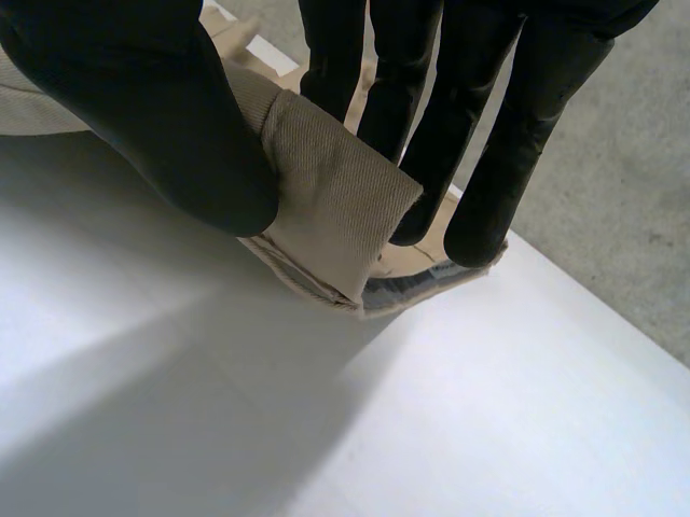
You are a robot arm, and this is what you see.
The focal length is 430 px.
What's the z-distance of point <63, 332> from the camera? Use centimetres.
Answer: It's 15.3 centimetres away.
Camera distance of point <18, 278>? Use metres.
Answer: I'd estimate 0.160 metres.
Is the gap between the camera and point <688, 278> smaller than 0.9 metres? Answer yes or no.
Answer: yes
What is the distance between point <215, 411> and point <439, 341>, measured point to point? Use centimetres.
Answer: About 15.5 centimetres apart.
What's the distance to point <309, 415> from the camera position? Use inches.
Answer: It's roughly 7.0 inches from the lens.
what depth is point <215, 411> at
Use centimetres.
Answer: Its depth is about 15.9 centimetres.
